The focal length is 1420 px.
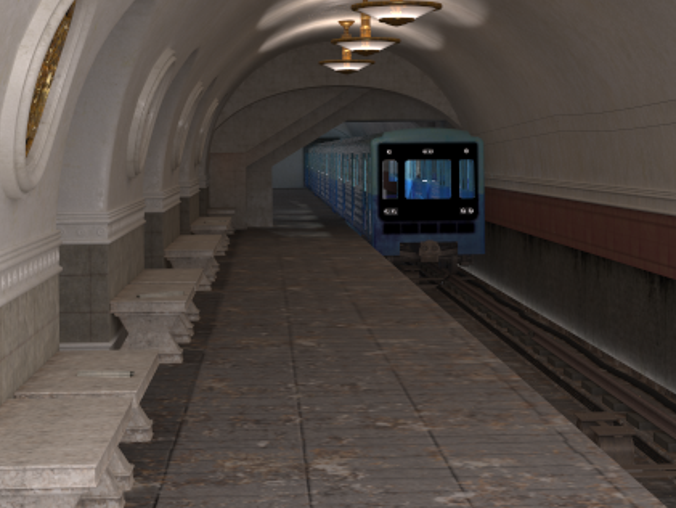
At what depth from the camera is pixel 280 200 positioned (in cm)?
5048

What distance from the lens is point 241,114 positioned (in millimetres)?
30658

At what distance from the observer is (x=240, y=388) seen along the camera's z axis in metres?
10.3

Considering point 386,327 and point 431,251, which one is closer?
point 386,327

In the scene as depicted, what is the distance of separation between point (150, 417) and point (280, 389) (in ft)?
4.18

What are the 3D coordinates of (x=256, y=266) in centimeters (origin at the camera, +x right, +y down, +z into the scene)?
(-122, 17, 2126)

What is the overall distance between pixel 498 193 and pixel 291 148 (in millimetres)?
7168

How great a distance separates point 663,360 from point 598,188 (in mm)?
3138

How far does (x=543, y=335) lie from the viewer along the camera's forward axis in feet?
63.1

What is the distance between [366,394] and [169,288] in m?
3.11

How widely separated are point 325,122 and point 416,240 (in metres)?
6.16

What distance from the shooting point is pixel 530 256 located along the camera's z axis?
24.0m

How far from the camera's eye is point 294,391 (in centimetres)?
1014

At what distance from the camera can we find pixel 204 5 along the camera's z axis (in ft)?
43.5

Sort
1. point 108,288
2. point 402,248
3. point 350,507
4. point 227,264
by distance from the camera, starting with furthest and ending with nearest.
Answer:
point 402,248 > point 227,264 > point 108,288 > point 350,507

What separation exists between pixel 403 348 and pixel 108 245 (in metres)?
2.70

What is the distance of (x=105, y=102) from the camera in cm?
1113

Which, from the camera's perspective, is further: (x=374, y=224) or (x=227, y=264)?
(x=374, y=224)

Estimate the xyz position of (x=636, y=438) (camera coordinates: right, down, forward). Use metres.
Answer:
(2.85, 1.74, 13.76)

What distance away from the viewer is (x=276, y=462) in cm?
785

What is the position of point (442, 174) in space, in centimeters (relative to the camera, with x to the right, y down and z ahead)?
(198, -151, 2701)

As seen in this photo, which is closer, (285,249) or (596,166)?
(596,166)

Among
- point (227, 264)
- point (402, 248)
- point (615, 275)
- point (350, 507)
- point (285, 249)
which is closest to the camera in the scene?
point (350, 507)
